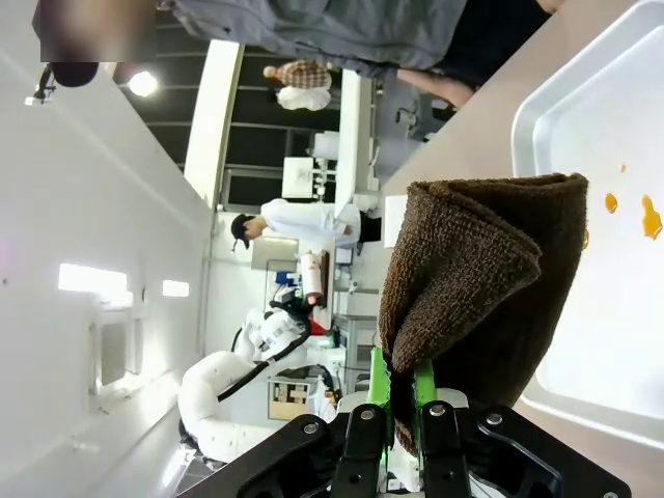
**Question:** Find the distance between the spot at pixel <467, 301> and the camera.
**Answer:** 0.11 m

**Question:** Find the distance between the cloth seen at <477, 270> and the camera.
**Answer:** 0.10 m

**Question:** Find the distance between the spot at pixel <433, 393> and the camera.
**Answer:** 0.11 m

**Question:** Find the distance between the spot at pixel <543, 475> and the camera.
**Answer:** 0.07 m

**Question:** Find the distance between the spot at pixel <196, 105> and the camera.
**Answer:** 5.10 m

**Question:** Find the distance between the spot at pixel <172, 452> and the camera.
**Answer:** 3.86 m

